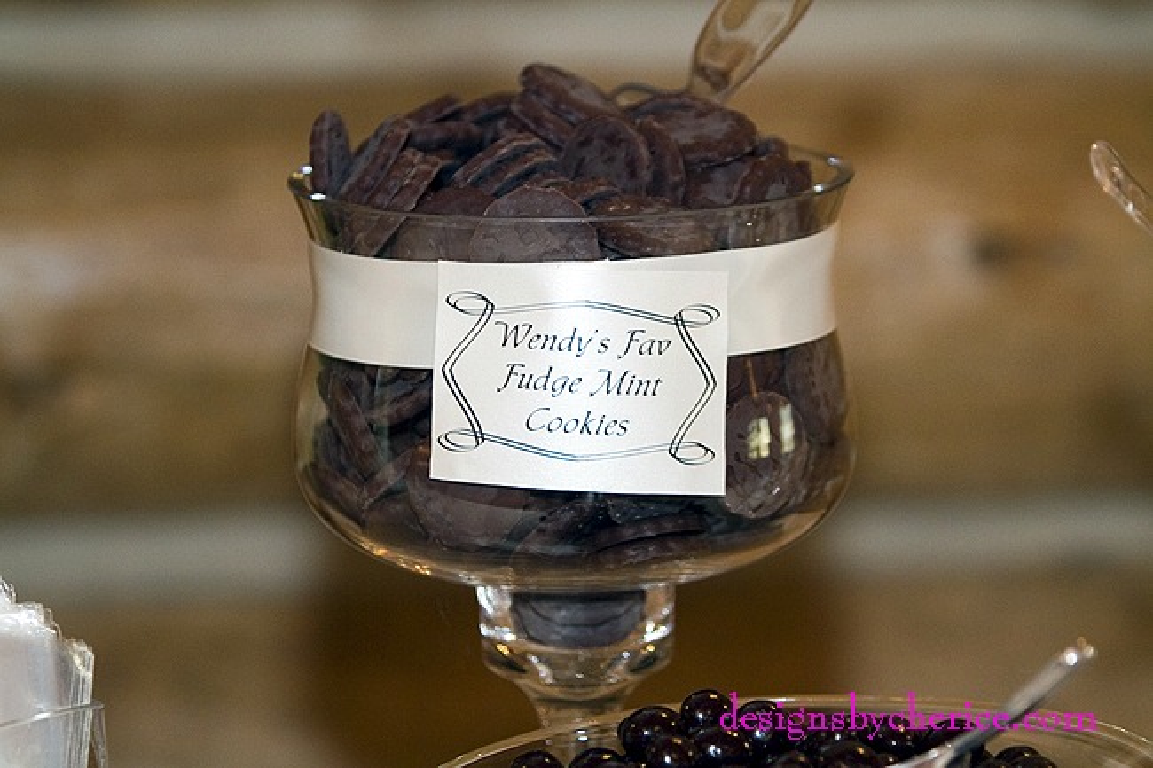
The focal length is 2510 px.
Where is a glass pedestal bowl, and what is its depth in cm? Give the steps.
Pixel: (572, 410)
Opposite edges: (300, 431), (843, 394)
Size in pixels = √((843 − 300)² + (431 − 394)²) = 544 px
True size ≈ 17.0 cm
Depth = focal length × true size / size in pixels = 2510 × 17.0 / 544 = 78.4 cm
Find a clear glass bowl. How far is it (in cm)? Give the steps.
Pixel: (572, 527)
Opposite edges: (300, 431), (843, 405)
Size in pixels = √((843 − 300)² + (431 − 405)²) = 544 px
True size ≈ 17.2 cm
Depth = focal length × true size / size in pixels = 2510 × 17.2 / 544 = 79.4 cm
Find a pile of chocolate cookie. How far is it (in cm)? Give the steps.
Pixel: (550, 213)
Opposite edges: (449, 96), (689, 570)
Size in pixels = √((689 − 449)² + (570 − 96)²) = 531 px
True size ≈ 16.8 cm
Depth = focal length × true size / size in pixels = 2510 × 16.8 / 531 = 79.4 cm
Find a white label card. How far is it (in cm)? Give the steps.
Pixel: (580, 376)
Opposite edges: (435, 366), (722, 391)
Size in pixels = √((722 − 435)² + (391 − 366)²) = 288 px
True size ≈ 8.9 cm
Depth = focal length × true size / size in pixels = 2510 × 8.9 / 288 = 77.6 cm
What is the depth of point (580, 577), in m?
0.79
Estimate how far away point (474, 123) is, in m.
0.83
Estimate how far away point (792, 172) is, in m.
0.80
